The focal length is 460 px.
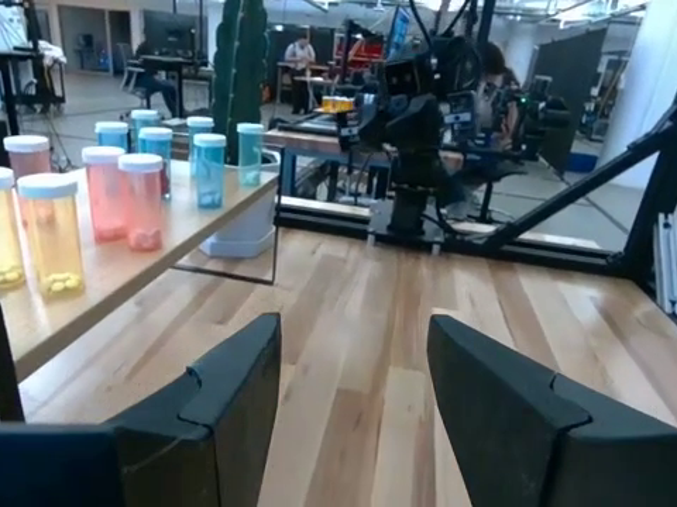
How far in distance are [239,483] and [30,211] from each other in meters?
0.212

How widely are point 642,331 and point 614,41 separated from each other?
545.3cm

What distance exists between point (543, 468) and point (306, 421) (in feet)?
1.081

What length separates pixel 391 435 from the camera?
36.6 centimetres

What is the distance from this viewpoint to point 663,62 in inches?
176.93

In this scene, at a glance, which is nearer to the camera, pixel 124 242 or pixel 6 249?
pixel 6 249

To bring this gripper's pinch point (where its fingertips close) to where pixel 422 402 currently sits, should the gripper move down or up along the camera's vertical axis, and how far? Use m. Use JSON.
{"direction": "down", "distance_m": 0.113}

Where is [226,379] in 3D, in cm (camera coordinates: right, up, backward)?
(-1.7, -2.0, -7.0)

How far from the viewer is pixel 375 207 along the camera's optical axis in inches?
34.53

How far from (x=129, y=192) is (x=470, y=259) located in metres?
0.571

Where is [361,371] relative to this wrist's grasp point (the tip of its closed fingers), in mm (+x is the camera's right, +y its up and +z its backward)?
(16, -94, -331)

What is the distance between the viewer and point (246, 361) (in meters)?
0.077

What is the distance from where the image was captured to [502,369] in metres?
0.078

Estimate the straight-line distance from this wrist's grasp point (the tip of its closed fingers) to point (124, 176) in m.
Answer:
0.230

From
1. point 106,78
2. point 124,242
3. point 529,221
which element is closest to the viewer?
point 124,242

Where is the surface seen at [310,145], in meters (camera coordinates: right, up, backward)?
(-0.107, 0.413, -1.756)

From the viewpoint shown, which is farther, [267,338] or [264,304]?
[264,304]

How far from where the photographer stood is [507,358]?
8.2 cm

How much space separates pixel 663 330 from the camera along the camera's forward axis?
0.579m

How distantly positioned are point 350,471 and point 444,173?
1.681 feet

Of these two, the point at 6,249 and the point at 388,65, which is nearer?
the point at 6,249

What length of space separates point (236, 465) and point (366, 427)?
0.328m

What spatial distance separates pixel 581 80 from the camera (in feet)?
11.826

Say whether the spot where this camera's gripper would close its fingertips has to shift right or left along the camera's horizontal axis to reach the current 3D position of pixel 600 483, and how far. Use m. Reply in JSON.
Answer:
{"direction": "right", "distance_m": 0.025}

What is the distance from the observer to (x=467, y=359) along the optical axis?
0.085 meters

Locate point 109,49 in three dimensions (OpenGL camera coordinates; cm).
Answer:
(-253.7, 225.4, -494.3)

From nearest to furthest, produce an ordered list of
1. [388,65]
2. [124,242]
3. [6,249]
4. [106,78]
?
[6,249], [124,242], [388,65], [106,78]
